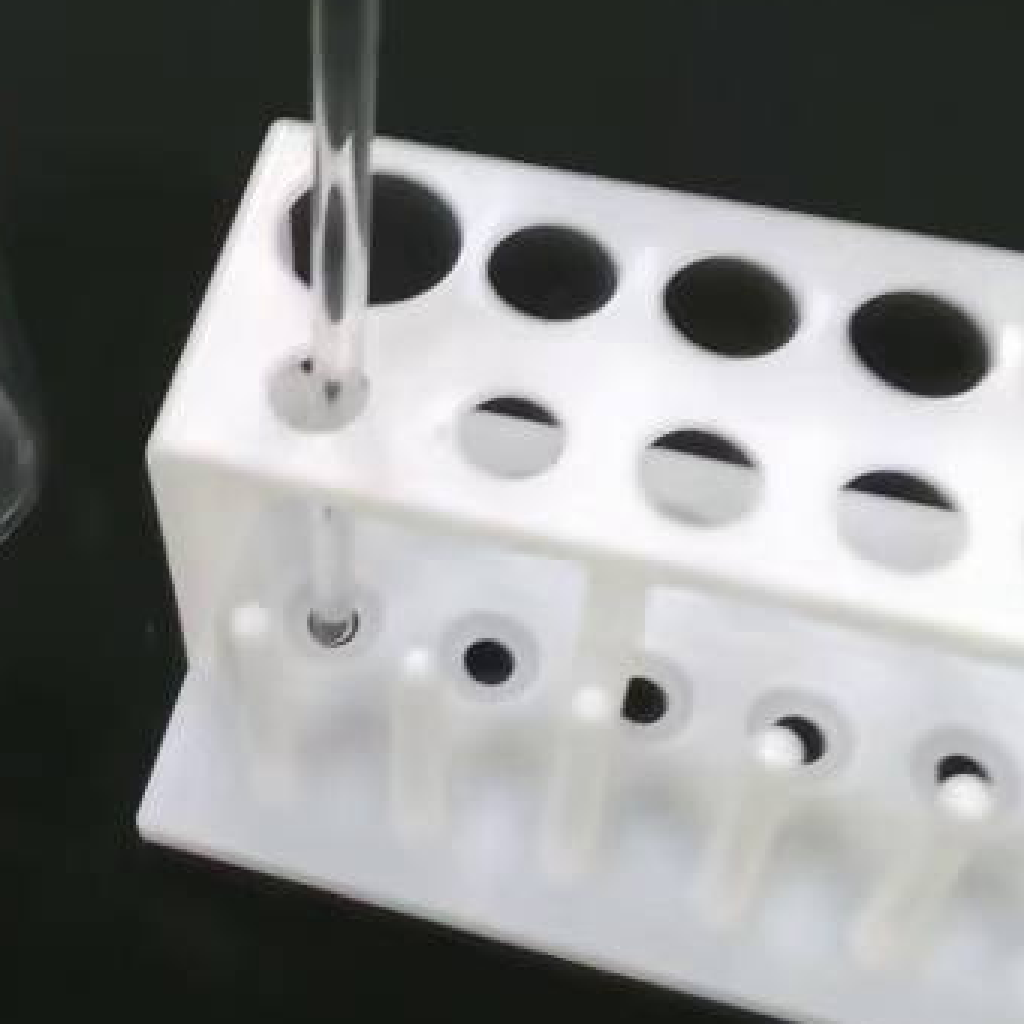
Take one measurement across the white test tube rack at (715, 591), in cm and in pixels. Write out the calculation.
Real size ~ 13.2 cm
Edges: (642, 979), (780, 211)
Size in pixels = sqrt((780 - 642)**2 + (979 - 211)**2) = 780 px
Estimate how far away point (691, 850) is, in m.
0.323
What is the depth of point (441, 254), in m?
0.331
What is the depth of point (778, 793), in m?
0.278
